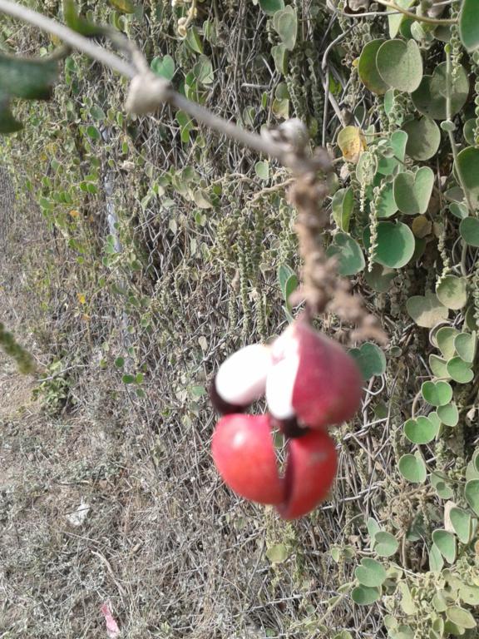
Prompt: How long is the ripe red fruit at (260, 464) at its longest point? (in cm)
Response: Probably 2.1 centimeters.

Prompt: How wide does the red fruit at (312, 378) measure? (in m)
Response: Around 0.015 meters, I'd say.

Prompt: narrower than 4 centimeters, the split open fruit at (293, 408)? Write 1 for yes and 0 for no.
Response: 1

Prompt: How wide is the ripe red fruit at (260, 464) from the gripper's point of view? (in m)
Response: Maybe 0.014 meters.

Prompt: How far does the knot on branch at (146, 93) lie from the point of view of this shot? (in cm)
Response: About 14.7 centimeters.

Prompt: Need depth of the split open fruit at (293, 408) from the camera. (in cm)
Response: About 14.9 centimeters from the camera.

